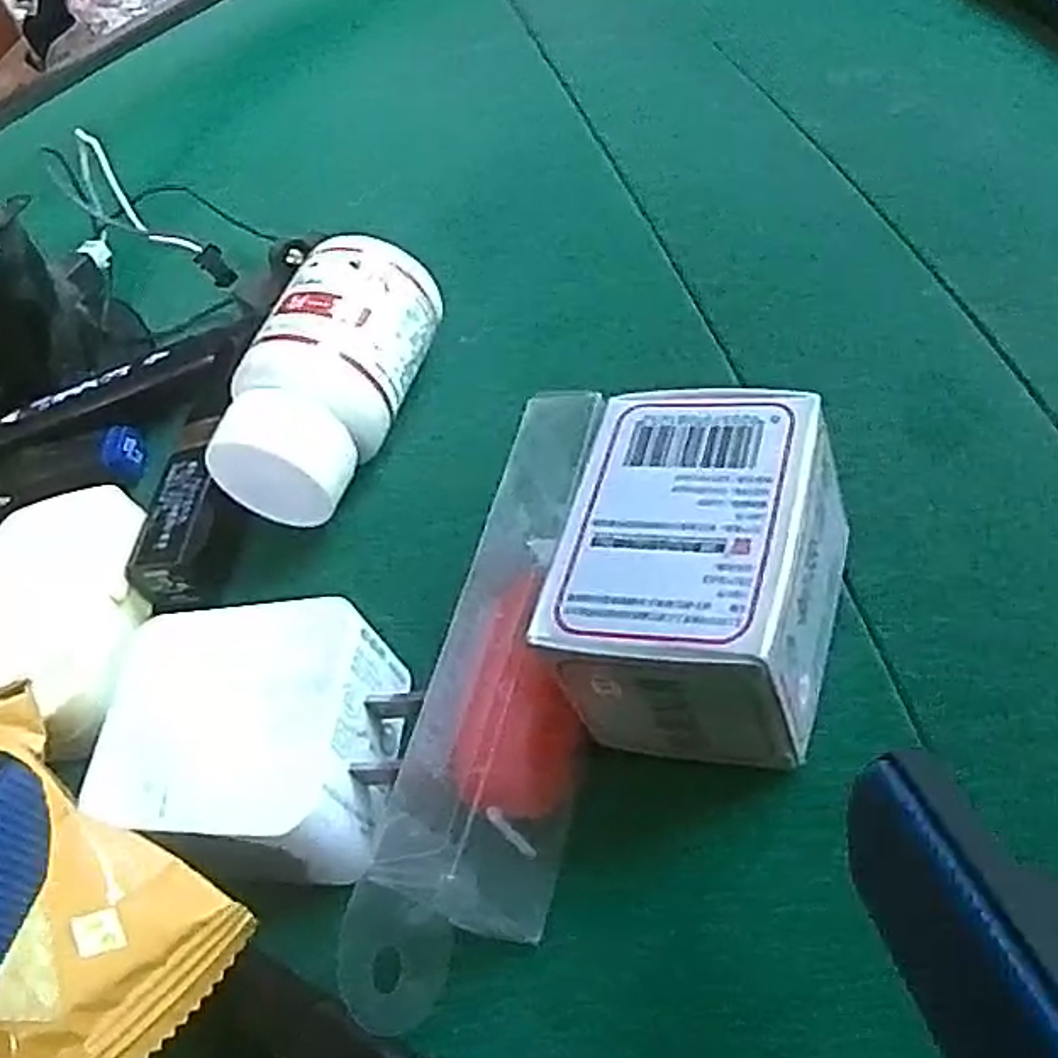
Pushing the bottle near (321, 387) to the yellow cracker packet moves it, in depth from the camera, closer
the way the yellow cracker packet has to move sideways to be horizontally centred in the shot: right.
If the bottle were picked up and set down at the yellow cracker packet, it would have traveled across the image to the left.
